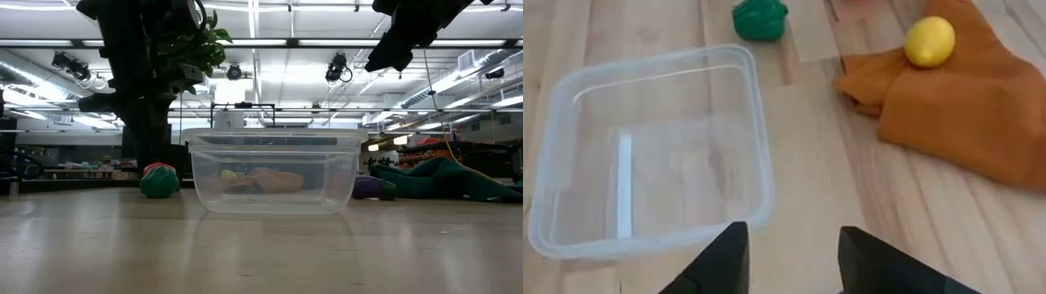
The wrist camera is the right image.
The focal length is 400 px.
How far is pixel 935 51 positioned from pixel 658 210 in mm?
283

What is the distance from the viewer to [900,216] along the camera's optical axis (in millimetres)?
325

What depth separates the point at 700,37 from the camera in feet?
1.476

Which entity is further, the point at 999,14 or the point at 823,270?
the point at 999,14

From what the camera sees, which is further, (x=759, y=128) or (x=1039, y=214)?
(x=1039, y=214)

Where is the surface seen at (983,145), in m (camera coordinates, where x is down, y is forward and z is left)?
(-0.001, 0.330, -0.156)

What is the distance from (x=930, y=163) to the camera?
1.155ft

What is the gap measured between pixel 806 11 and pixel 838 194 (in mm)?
231

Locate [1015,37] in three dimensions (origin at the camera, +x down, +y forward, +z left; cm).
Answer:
(-11.0, 43.1, -23.2)

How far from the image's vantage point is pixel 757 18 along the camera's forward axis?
16.33 inches

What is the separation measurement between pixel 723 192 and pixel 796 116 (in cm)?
10.2

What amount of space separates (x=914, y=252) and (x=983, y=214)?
66 mm

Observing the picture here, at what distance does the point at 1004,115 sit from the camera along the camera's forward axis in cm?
32.7

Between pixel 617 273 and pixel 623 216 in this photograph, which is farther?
pixel 623 216

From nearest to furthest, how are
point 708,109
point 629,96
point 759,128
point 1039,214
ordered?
point 759,128 < point 1039,214 < point 629,96 < point 708,109

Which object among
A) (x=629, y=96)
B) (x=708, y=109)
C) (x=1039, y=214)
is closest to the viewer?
(x=1039, y=214)

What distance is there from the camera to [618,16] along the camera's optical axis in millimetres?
477

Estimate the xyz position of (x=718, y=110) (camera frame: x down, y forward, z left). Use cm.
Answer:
(-3.5, 39.1, 6.4)

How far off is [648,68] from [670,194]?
4.33 inches

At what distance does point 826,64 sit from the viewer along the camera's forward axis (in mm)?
420

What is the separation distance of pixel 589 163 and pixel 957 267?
0.309 m

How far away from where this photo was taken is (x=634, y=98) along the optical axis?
0.362 metres

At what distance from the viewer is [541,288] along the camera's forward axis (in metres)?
0.298
